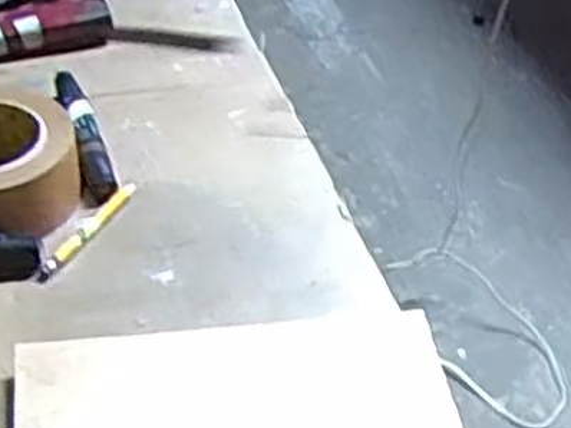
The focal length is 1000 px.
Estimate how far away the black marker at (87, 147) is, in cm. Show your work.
Edge pixels: (68, 71), (105, 204)
Real span parallel to the image plane ≈ 9.8 cm
Span in the image = √((105 − 68)² + (204 − 71)²) = 138 px
Depth = focal length × real span / span in the image = 1000 × 9.8 / 138 = 71.0 cm
